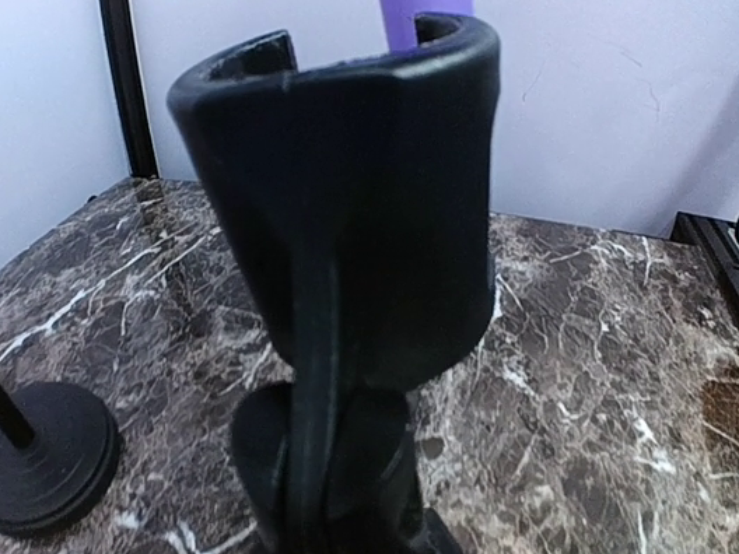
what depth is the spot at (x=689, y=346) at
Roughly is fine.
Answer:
12 in
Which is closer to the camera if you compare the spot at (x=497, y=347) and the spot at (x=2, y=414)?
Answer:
The spot at (x=2, y=414)
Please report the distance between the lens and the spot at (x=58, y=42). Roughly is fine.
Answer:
18 in
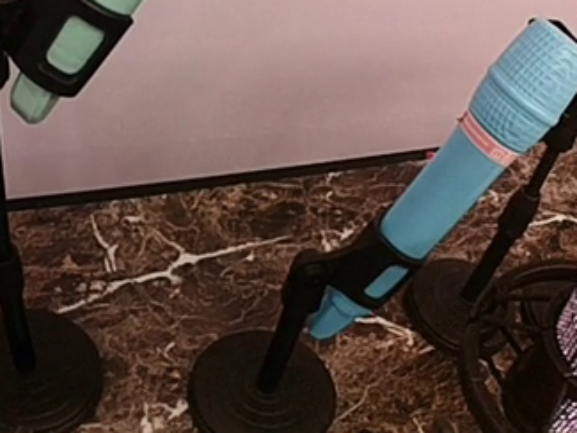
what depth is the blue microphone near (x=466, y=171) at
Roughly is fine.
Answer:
12 in
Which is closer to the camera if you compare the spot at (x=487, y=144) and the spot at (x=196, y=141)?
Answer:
The spot at (x=487, y=144)
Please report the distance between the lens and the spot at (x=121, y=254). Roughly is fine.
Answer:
21 in
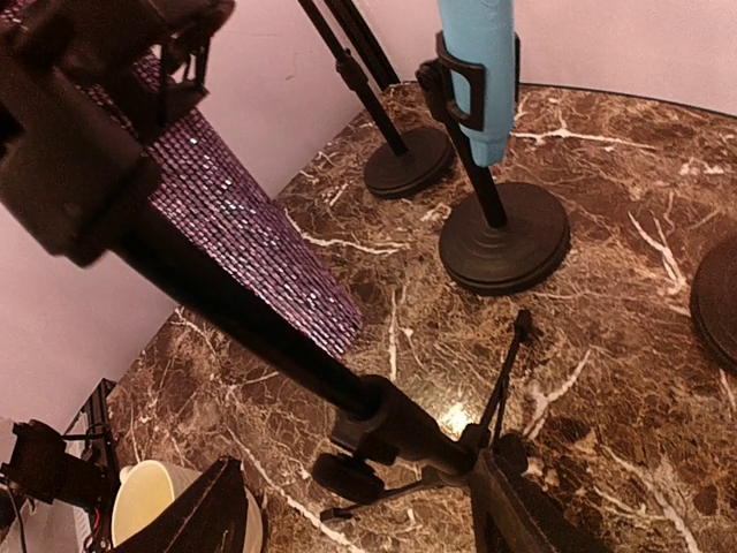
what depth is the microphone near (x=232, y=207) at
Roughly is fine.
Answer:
5 in
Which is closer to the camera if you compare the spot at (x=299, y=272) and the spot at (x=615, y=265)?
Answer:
The spot at (x=299, y=272)
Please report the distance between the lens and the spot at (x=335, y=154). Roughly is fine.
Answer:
22 in
